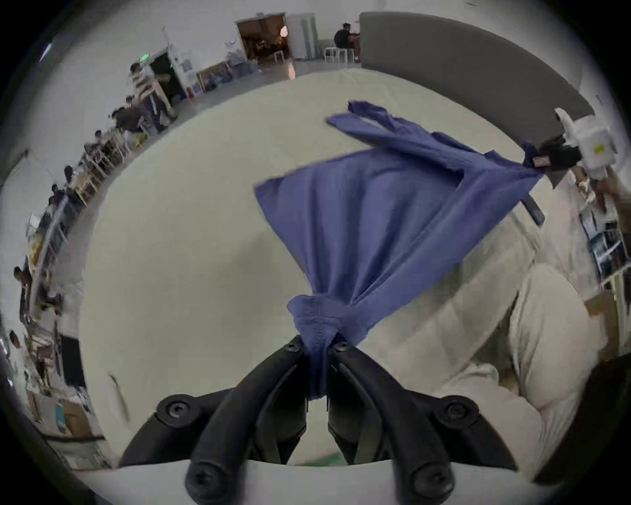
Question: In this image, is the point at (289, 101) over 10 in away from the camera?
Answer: yes

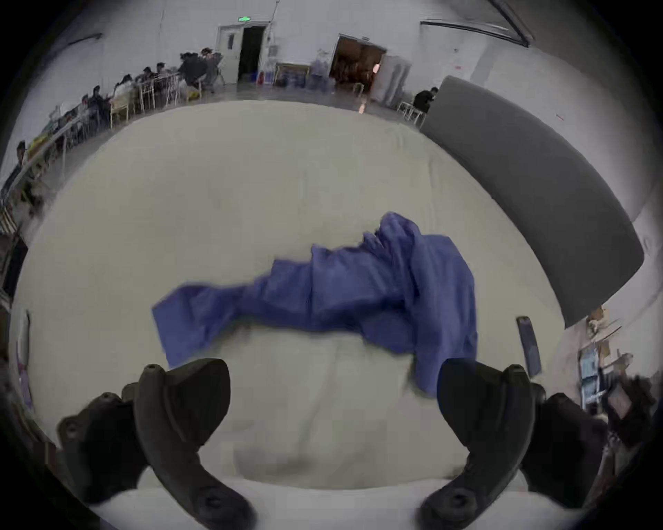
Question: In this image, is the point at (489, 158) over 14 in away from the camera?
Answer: yes

